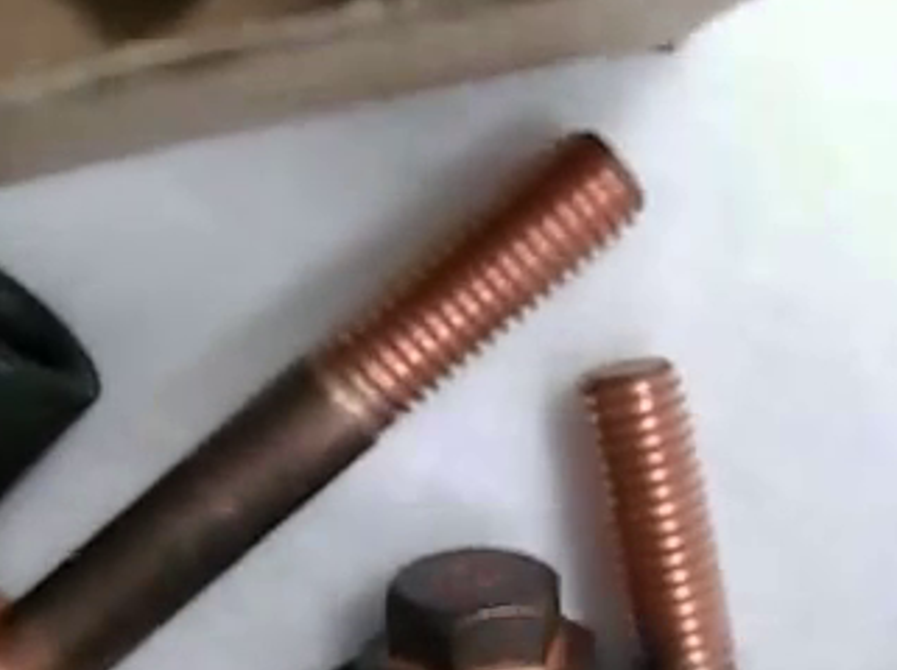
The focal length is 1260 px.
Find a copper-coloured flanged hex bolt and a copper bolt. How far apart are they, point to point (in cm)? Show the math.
Copper-coloured flanged hex bolt: pixel (649, 464), depth ≈ 12.8 cm
Copper bolt: pixel (482, 660), depth ≈ 12.1 cm
Difference in the image plane ≈ 2.5 cm
Depth difference = 12.8 − 12.1 = 0.7 cm
Straight-line distance = √(difference in the image plane² + depth difference²) = √(2.5² + 0.7²) = 2.6 cm
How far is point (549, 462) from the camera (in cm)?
13.4
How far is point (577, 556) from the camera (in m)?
0.138
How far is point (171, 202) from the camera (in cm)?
12.8
